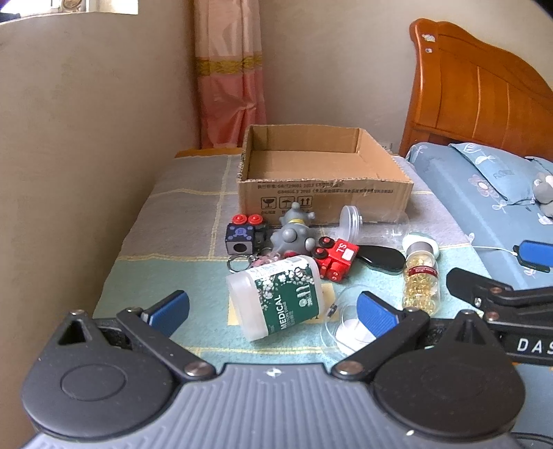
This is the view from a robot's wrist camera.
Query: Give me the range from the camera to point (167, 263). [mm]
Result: It's about 311 mm away.
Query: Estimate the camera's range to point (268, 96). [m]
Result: It's roughly 1.052 m from the lens.
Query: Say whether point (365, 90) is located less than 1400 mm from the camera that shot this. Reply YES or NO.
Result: YES.
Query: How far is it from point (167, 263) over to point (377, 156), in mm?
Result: Close to 403 mm.
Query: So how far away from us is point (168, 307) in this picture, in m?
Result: The camera is 0.112 m from point (168, 307).
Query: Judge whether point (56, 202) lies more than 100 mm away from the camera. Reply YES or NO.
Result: YES.
